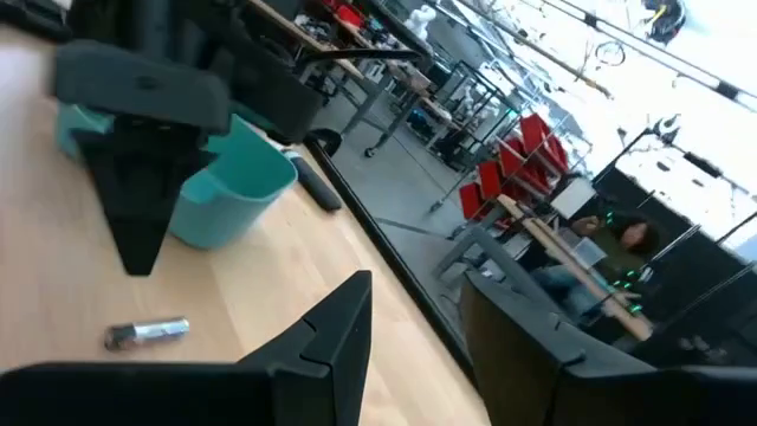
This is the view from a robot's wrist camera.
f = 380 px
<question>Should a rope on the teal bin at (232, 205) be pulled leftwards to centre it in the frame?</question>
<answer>no</answer>
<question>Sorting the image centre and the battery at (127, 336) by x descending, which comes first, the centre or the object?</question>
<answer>the centre</answer>
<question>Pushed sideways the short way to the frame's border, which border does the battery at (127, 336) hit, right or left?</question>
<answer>left</answer>
